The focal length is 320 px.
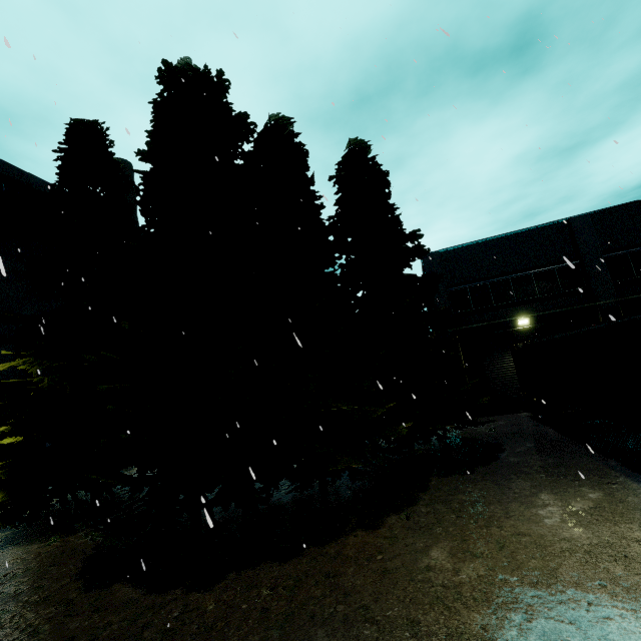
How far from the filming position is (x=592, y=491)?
276 inches

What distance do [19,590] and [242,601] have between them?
5128 millimetres

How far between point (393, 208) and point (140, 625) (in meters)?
14.9

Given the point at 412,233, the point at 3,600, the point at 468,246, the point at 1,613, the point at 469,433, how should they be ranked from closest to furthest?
the point at 1,613
the point at 3,600
the point at 412,233
the point at 469,433
the point at 468,246

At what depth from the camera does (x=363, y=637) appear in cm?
400

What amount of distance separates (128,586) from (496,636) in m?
6.20

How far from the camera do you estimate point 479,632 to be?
3814mm

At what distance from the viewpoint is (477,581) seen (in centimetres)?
470

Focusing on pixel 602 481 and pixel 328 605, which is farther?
pixel 602 481

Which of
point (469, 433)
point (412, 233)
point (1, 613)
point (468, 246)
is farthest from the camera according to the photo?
point (468, 246)

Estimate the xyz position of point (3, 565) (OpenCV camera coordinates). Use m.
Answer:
(-7.68, 5.93, 7.77)

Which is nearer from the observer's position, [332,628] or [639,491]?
[332,628]

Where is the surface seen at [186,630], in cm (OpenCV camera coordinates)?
(-191, 444, 459)

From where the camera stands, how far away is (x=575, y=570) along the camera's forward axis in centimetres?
462

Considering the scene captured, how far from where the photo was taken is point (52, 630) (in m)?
5.04

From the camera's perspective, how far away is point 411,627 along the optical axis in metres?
4.04

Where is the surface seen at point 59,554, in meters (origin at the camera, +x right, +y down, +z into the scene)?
(-6.45, 5.78, 7.92)

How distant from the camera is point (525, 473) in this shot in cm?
864

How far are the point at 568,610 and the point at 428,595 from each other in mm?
1674

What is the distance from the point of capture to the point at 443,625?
13.1 ft

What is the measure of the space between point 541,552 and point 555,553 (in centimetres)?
19

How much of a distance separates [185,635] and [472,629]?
383 centimetres

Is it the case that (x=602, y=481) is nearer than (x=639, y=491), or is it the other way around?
(x=639, y=491)
